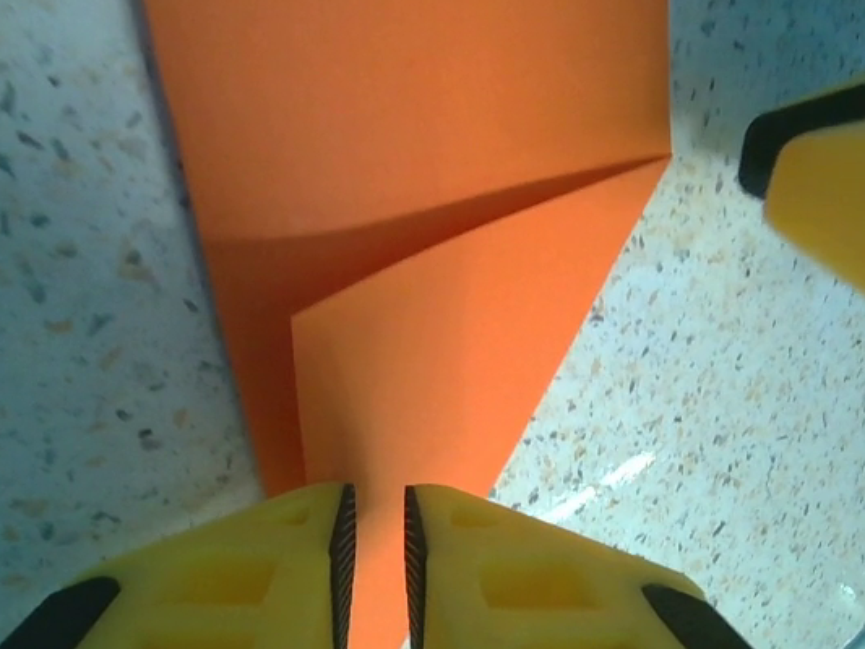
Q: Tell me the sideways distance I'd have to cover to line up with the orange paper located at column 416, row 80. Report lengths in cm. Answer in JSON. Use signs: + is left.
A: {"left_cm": -0.5}
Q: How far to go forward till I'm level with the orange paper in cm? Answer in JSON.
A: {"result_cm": 3.5}
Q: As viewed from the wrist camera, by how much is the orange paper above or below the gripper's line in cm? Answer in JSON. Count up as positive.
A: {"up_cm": 5.6}
